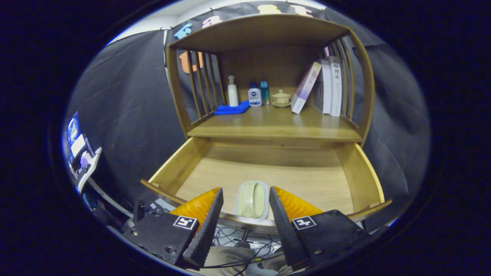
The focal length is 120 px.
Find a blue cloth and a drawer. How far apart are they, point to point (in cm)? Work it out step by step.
Blue cloth: at (224, 109), depth ≈ 52.2 cm
Drawer: at (321, 171), depth ≈ 30.0 cm
Difference in the image plane ≈ 40.6 cm
Depth difference = 52.2 - 30.0 = 22.2 cm
Straight-line distance = √(difference in the image plane² + depth difference²) = √(40.6² + 22.2²) = 46.3 cm
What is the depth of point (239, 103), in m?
0.630
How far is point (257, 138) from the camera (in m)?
0.311
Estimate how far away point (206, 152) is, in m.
0.458
